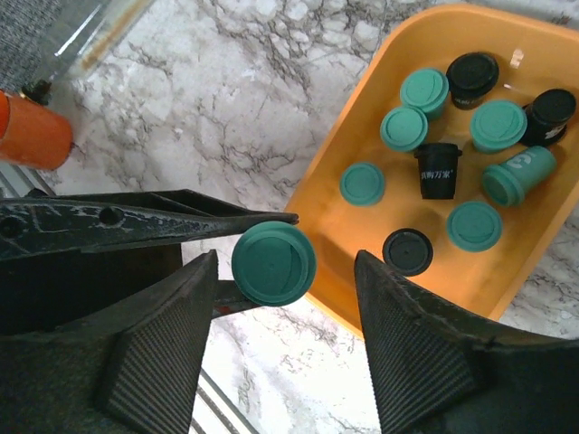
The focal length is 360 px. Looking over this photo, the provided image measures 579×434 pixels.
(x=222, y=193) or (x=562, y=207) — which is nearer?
(x=562, y=207)

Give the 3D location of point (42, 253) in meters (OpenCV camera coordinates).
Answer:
(-0.092, 0.013, 0.131)

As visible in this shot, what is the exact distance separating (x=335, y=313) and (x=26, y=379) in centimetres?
22.1

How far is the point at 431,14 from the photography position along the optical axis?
0.260m

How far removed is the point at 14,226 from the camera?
0.411ft

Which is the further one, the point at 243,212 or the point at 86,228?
the point at 243,212

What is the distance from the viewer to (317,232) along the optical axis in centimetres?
33.0

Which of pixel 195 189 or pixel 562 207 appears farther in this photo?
pixel 195 189

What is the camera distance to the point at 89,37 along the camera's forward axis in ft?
1.567

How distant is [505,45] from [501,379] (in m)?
0.286

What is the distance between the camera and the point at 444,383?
0.208 feet

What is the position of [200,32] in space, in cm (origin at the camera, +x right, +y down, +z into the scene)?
(-11.1, -22.8, 43.0)

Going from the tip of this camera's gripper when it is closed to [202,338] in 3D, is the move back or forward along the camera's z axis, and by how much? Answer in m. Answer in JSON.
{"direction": "back", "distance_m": 0.022}

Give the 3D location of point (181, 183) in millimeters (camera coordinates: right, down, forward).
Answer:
(-127, -41, 409)

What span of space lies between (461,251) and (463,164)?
0.240 ft

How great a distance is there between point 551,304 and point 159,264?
27.8cm

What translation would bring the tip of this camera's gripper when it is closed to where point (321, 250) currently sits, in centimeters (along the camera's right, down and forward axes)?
(3.3, 1.1, 17.8)

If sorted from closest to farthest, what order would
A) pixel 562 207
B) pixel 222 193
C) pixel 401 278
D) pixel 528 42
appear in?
1. pixel 401 278
2. pixel 562 207
3. pixel 528 42
4. pixel 222 193

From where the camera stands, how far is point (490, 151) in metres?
0.274

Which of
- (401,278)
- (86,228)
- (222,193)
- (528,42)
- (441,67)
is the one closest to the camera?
(401,278)

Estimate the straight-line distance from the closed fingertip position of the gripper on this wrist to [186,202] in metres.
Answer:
0.077

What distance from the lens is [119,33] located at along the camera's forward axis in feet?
1.574

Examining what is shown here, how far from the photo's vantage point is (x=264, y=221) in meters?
0.163

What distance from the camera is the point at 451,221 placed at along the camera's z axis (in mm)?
259

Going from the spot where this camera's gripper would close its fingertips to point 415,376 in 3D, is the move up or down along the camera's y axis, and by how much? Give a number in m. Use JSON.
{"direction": "down", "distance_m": 0.017}

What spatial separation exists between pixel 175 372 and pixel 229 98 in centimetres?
35.3

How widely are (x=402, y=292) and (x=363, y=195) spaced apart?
0.191 m
